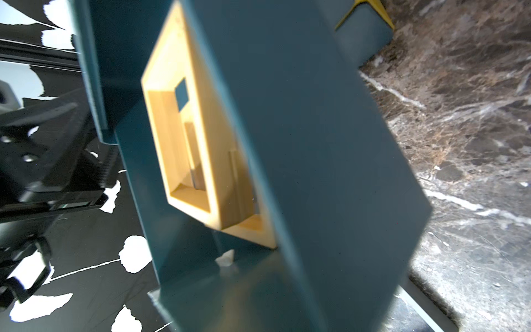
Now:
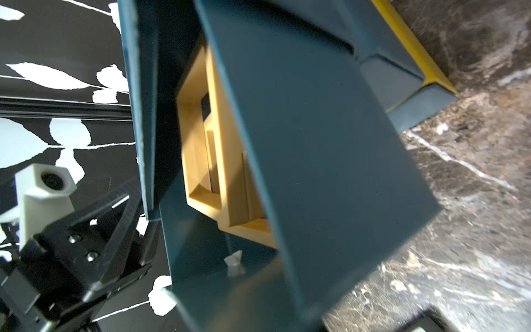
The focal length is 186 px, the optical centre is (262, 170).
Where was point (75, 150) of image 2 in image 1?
[24, 99]
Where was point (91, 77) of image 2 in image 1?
[37, 12]
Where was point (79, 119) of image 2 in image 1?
[27, 65]
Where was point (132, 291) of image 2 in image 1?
[101, 247]
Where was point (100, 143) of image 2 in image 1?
[54, 94]
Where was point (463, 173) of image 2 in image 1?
[390, 100]
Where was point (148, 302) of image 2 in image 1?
[118, 260]
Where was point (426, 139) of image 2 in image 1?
[366, 73]
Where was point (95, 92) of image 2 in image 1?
[45, 32]
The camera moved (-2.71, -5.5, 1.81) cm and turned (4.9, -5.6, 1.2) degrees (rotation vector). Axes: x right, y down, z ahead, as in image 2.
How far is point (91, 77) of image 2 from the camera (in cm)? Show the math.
In image 1: (37, 12)
Lens distortion: small, but non-square pixels can throw off triangulation
Depth by eye ≈ 40.0 cm
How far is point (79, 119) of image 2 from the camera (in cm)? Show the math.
In image 1: (27, 65)
Lens distortion: small, but non-square pixels can throw off triangulation
Depth by eye ≈ 48.8 cm
